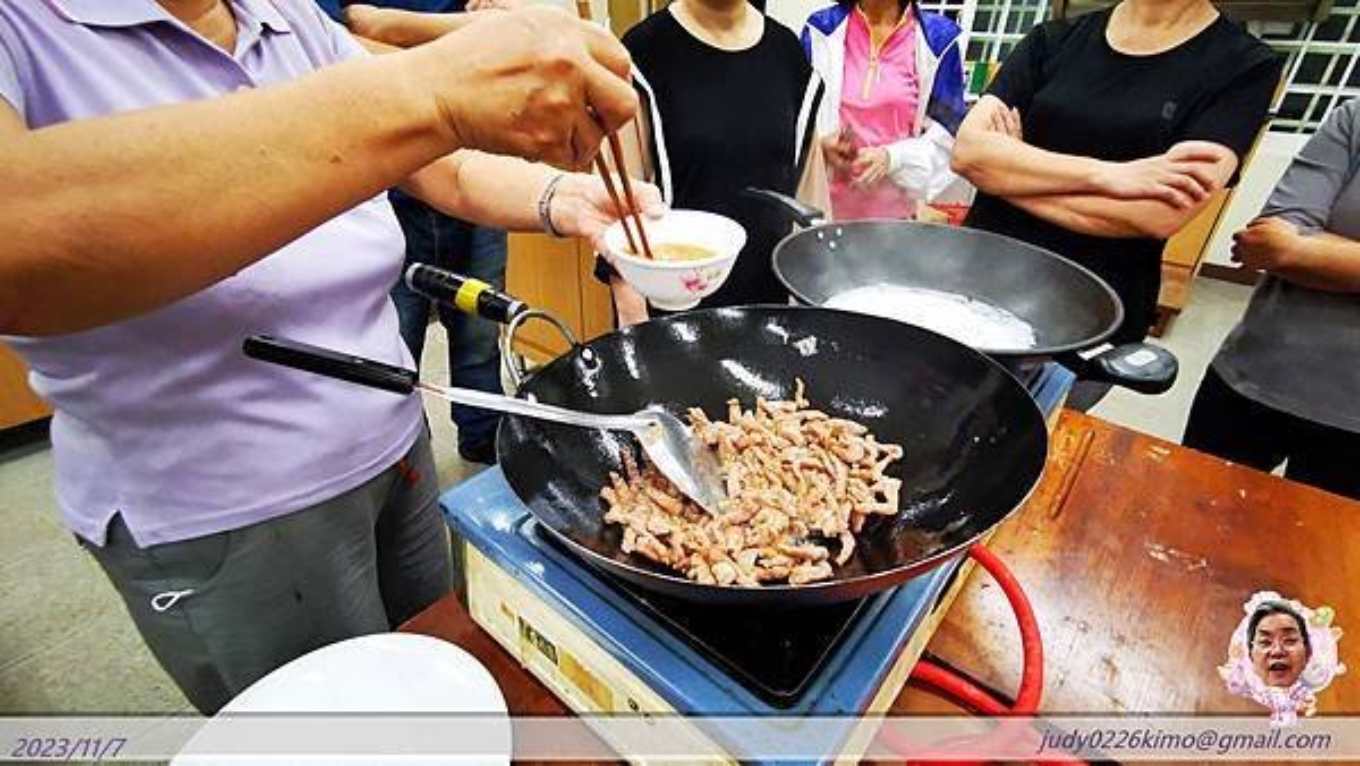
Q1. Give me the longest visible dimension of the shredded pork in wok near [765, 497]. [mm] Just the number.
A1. 235

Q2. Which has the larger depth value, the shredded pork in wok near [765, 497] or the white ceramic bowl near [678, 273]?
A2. white ceramic bowl

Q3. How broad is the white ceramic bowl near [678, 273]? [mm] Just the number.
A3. 125

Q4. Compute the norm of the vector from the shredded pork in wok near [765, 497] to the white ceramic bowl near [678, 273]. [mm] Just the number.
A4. 233

